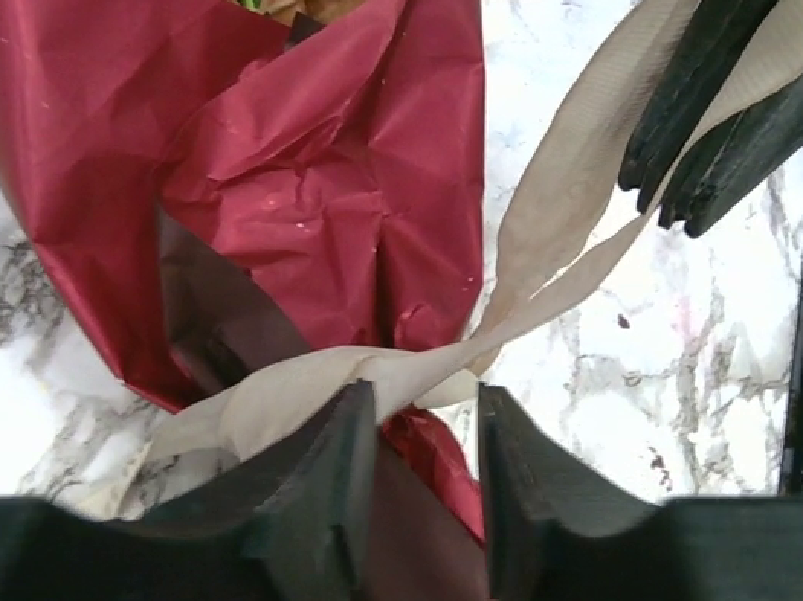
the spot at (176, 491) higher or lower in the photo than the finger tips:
lower
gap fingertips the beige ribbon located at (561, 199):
0.06 m
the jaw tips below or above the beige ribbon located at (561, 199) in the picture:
below
